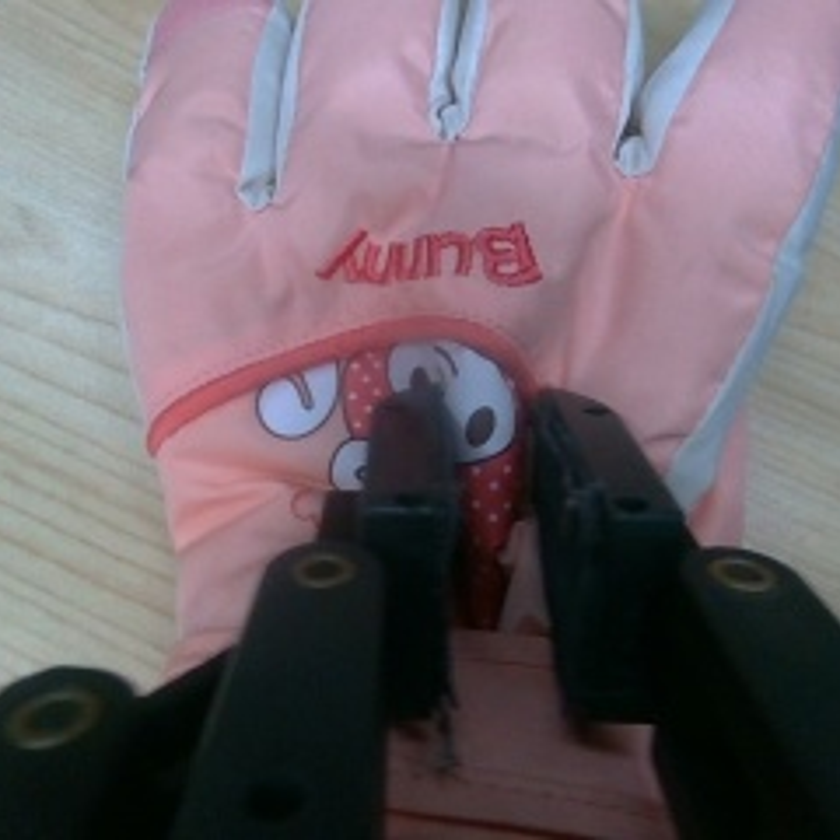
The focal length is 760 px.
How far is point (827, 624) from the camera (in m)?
0.063
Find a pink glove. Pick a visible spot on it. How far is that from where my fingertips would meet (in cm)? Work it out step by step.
Where the fingertips would meet: pixel (472, 463), depth ≈ 11.2 cm
Pink glove: pixel (460, 211), depth ≈ 9.9 cm
Forward = object depth − fingertip depth = 9.9 − 11.2 = -1.3 cm
Right of the fingertips ≈ -0.3 cm
Down from the fingertips ≈ -3.3 cm
Straight-line distance = √(forward² + right² + down²) = √((-1.3)² + (-0.3)² + (-3.3)²) = 3.6 cm
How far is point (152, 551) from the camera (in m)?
0.120
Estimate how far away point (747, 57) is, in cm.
11.4
